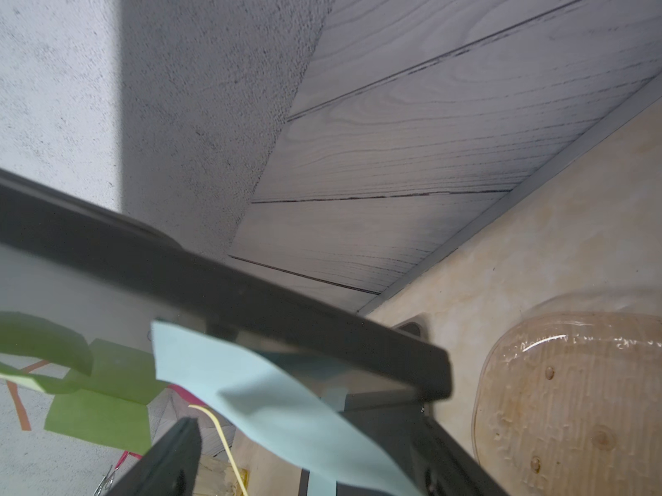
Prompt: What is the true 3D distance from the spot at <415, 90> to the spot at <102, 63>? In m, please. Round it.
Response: That's roughly 0.32 metres.

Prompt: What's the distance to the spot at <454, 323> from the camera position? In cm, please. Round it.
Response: About 31 centimetres from the camera.

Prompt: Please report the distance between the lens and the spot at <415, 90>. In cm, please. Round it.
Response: It's 27 centimetres away.

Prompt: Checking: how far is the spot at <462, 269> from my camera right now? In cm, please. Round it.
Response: About 32 centimetres.

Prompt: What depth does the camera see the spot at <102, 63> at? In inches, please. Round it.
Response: About 11 inches.

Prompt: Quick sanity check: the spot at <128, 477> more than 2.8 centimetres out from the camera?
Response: yep

